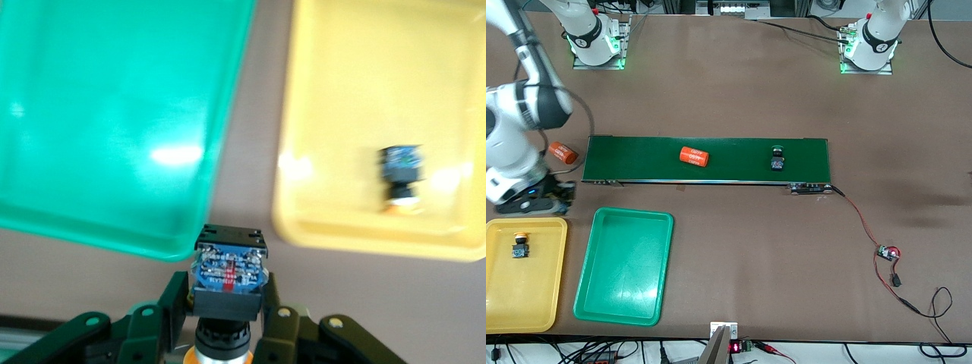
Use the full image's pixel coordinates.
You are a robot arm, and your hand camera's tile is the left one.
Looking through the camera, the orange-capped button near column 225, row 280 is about 138 millimeters away.
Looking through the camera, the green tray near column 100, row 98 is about 331 millimeters away.
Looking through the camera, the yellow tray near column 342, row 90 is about 350 millimeters away.
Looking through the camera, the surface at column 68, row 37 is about 329 millimeters away.
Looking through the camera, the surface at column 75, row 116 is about 329 millimeters away.
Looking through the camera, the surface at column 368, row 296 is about 352 millimeters away.
